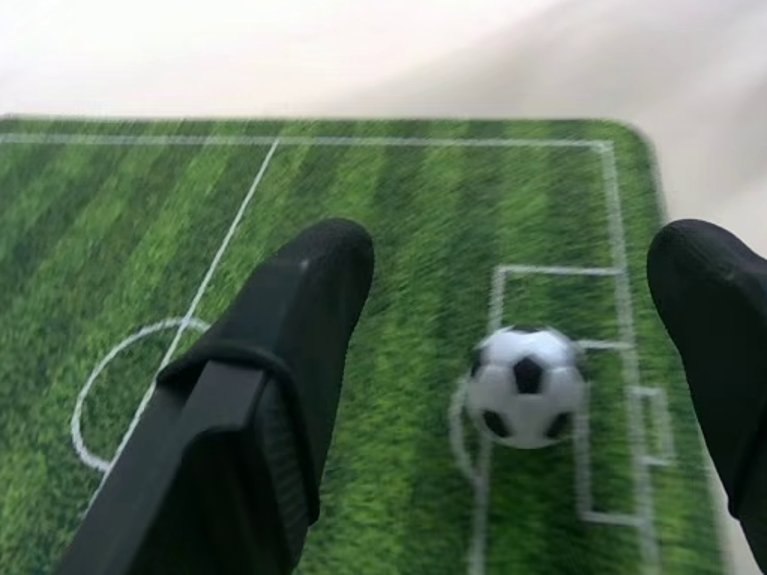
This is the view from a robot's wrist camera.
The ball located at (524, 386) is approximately 0.9in in width.
